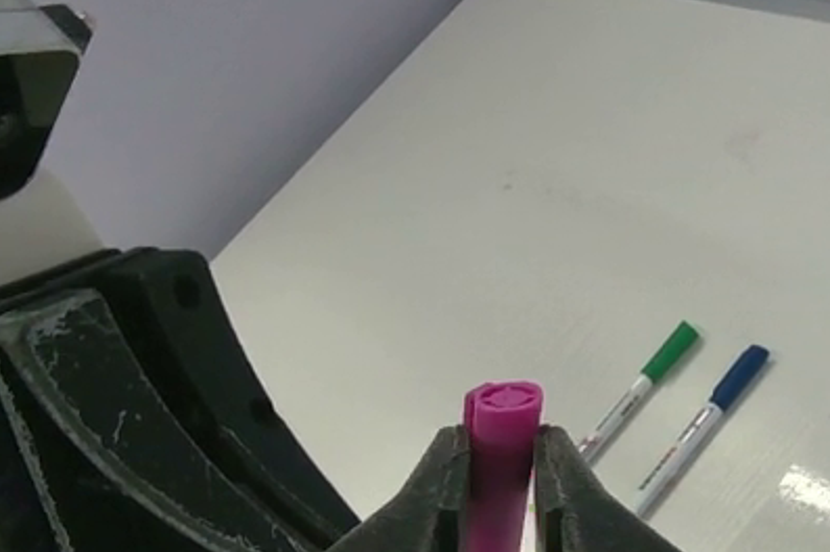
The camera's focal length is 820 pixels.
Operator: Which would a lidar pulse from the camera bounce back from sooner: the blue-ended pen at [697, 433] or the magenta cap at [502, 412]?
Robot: The magenta cap.
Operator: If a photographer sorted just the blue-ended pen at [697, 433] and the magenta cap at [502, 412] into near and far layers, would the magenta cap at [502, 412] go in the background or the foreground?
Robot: The foreground.
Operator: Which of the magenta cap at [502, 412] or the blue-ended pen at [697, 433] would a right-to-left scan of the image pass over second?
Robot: The magenta cap.
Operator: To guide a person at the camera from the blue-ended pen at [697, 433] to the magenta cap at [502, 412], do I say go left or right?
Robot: Left.
